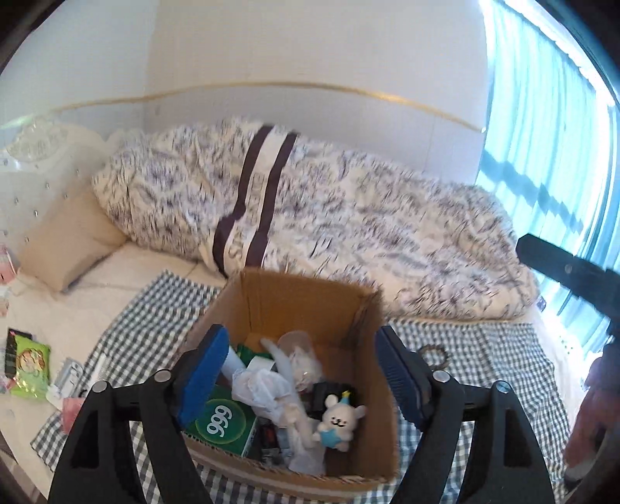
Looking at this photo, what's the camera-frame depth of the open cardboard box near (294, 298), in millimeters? 382 millimeters.
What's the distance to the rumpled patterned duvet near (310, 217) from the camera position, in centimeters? 67.9 centimeters.
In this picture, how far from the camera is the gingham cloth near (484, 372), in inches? 14.3 inches.
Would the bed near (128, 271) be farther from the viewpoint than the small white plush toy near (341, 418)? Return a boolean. True
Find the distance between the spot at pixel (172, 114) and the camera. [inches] 42.7 inches.
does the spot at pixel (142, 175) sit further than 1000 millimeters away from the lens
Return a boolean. False
